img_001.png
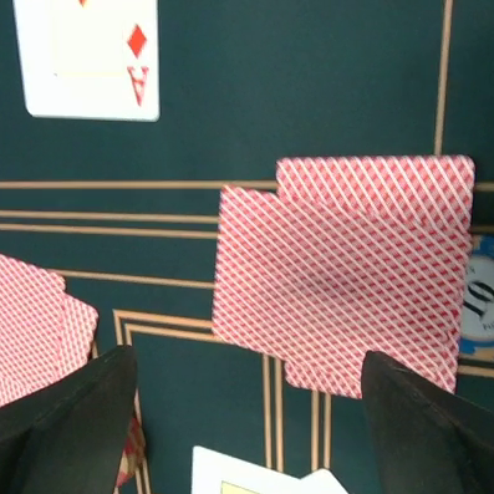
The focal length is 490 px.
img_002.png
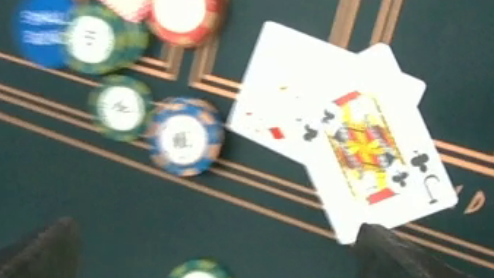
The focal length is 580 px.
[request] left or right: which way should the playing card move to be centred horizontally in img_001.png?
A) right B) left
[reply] A
